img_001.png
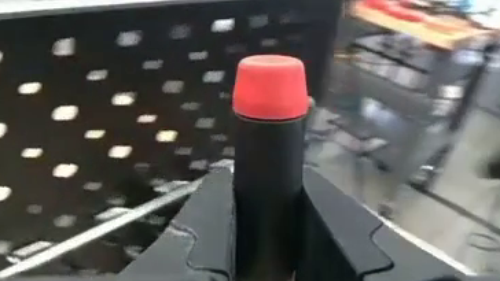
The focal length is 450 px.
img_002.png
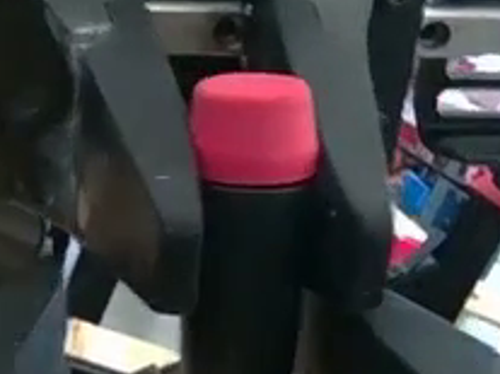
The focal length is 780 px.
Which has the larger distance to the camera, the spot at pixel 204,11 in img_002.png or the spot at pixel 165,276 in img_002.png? the spot at pixel 204,11 in img_002.png
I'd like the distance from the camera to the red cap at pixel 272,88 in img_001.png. 3.2 inches
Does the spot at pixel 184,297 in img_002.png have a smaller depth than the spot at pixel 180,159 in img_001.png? yes
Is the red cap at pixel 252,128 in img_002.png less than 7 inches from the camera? yes
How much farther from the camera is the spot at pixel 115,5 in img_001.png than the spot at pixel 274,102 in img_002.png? 2.5 inches
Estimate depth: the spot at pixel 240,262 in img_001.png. 3.7 inches
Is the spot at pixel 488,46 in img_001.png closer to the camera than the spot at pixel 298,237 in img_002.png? no
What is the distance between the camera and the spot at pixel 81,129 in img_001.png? 6.5 inches
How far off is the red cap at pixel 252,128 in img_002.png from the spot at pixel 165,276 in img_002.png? 0.7 inches
